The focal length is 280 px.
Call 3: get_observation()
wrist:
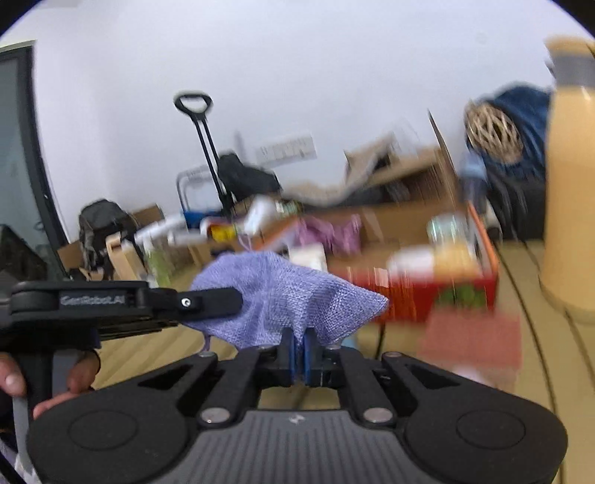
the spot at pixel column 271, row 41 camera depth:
816 millimetres.
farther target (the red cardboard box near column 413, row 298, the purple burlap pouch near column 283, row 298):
The red cardboard box.
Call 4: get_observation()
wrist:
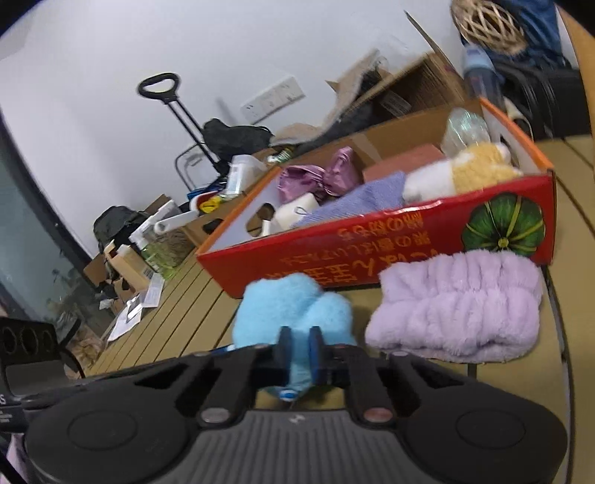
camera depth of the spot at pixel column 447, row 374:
71 millimetres.
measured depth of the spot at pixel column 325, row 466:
42 millimetres.
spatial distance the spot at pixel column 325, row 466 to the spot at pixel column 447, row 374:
50 millimetres.
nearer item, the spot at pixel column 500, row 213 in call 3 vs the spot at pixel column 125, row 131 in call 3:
The spot at pixel column 500, row 213 in call 3.
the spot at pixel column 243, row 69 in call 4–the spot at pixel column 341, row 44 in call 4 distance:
374 millimetres.
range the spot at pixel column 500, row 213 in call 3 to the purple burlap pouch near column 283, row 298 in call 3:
473 millimetres.
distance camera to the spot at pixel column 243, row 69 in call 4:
806 millimetres.
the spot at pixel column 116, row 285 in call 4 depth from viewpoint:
942 millimetres.
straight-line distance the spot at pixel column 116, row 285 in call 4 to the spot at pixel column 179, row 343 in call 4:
854 millimetres.
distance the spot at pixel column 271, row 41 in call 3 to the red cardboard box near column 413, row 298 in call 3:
1107 millimetres.
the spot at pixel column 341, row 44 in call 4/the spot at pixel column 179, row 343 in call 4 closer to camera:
The spot at pixel column 179, row 343 in call 4.
